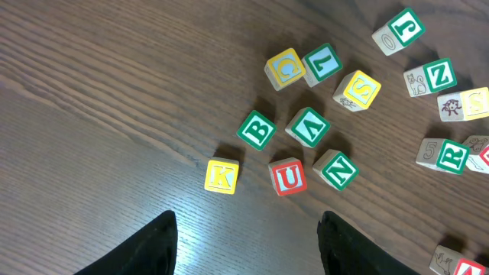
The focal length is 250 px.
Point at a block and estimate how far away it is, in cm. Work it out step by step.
Pixel: (308, 127)
Edge pixels: (298, 140), (319, 114)
Span in pixels = √((319 − 298)² + (140 − 114)²) = 33 px
Actual span ≈ 3.3 cm
Depth = focal length × actual span ÷ span in pixels = 250 × 3.3 ÷ 33 = 25.0 cm
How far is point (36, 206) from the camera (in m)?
0.267
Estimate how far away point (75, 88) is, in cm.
26.6
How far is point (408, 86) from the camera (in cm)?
27.6
